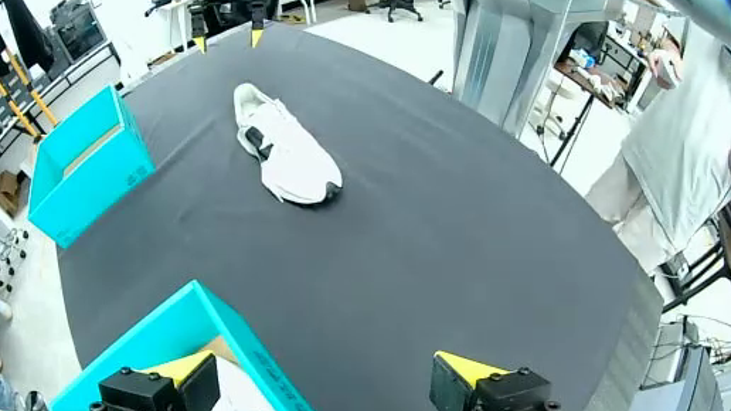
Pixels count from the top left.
Quick one: the white shoe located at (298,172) narrower than 14 centimetres?
(1) Yes
(2) No

(1)

Which way, right or left, should the shoebox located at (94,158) be shifted to be centred horizontally in the image?
(1) left
(2) right

(2)

From the viewpoint of the camera, is the white shoe to the right or left of the shoebox?
(1) right
(2) left

(1)

